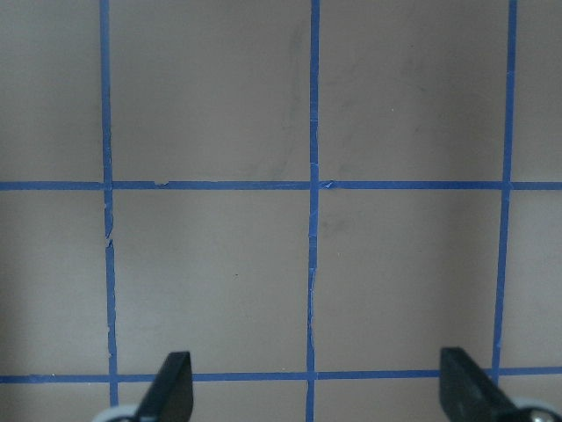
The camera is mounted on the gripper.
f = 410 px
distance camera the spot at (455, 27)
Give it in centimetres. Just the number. 47.7
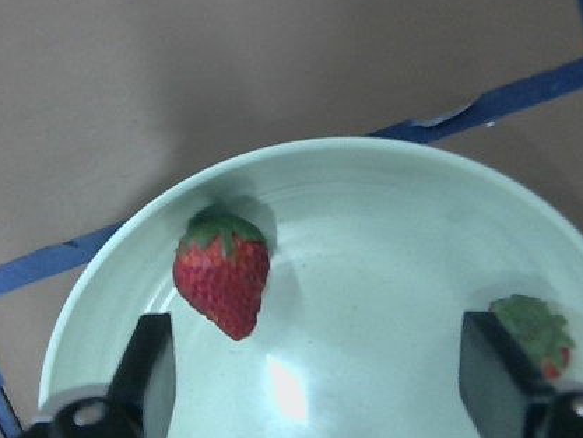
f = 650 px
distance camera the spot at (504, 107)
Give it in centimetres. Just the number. 21.3
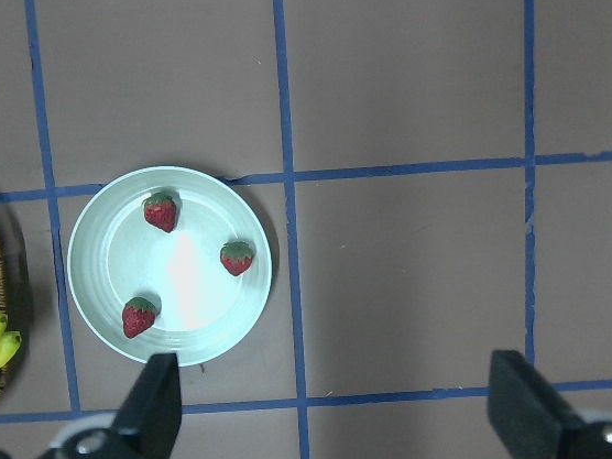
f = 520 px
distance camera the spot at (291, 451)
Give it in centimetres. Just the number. 54.4
